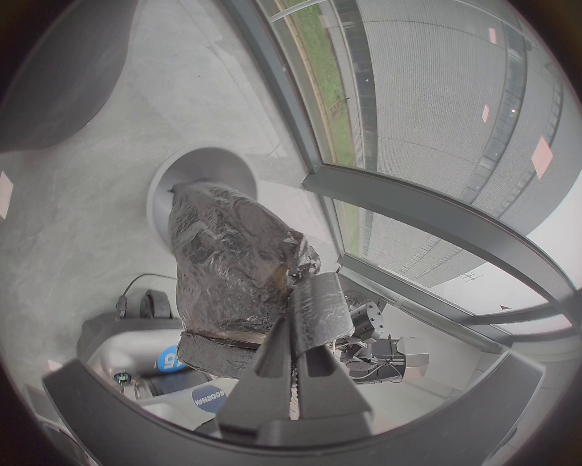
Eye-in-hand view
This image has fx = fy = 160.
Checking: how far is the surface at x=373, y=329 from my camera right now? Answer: About 20 cm
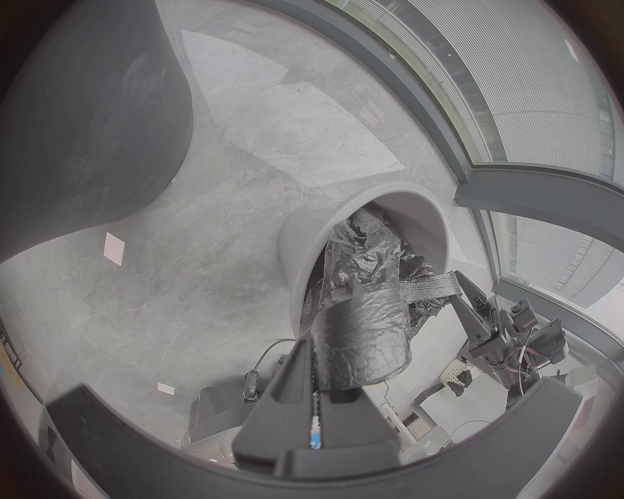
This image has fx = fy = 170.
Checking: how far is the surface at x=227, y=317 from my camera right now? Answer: About 36 cm
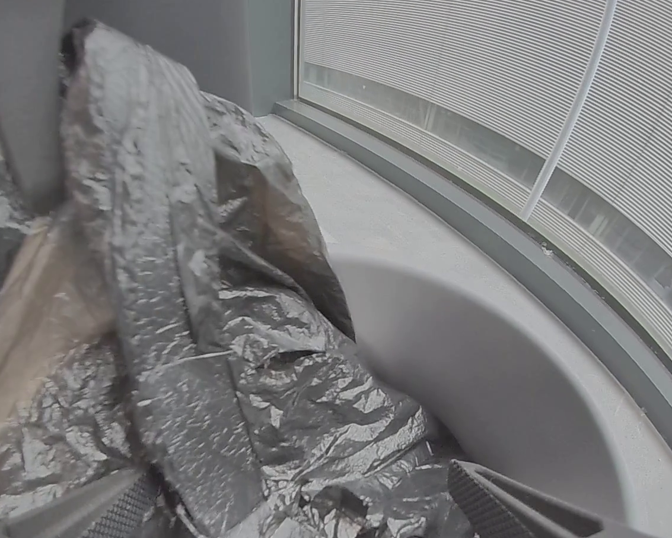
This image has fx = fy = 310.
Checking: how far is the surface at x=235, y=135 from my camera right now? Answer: About 8 cm
